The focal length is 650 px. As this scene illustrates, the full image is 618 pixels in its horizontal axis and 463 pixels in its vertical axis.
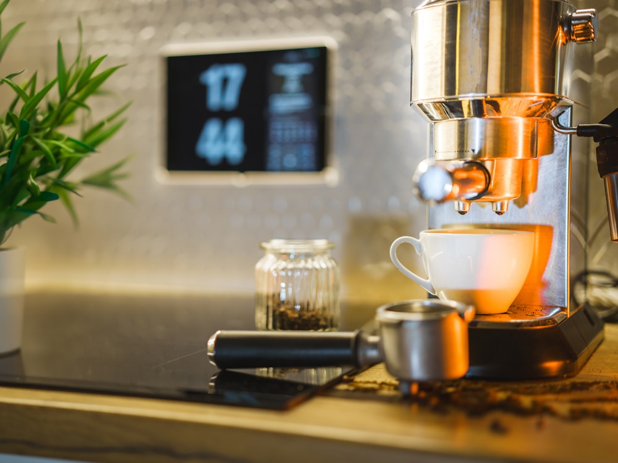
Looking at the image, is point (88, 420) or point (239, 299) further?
point (239, 299)

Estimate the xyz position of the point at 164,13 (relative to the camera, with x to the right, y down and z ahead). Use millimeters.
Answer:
(-306, -461, 1378)

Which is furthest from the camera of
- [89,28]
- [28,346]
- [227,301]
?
[89,28]

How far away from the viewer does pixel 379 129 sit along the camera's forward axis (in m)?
1.24

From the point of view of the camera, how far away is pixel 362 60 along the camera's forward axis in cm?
124

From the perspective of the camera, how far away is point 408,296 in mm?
1213

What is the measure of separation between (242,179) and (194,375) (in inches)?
27.5

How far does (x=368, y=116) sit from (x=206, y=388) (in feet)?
2.46

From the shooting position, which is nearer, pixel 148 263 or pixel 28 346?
pixel 28 346

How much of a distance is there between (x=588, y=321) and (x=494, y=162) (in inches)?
11.4

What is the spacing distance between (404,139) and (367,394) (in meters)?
0.69

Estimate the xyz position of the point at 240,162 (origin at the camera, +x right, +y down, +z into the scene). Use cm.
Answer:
(-14, -14, 132)

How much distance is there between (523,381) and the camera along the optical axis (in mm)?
668

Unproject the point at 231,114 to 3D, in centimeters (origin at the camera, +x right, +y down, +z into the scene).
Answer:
(-16, -24, 132)

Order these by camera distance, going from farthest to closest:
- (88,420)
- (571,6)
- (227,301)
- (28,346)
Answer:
(227,301) > (28,346) > (571,6) > (88,420)

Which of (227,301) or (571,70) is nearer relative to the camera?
(571,70)

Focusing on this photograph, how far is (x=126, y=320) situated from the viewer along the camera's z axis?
1.04m

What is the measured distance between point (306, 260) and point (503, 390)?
1.26ft

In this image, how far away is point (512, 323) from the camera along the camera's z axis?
0.68 metres

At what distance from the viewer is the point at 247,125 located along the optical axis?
4.27ft

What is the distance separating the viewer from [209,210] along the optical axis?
1364 millimetres

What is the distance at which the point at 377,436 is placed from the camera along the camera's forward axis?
506mm

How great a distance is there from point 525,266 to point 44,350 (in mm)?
590
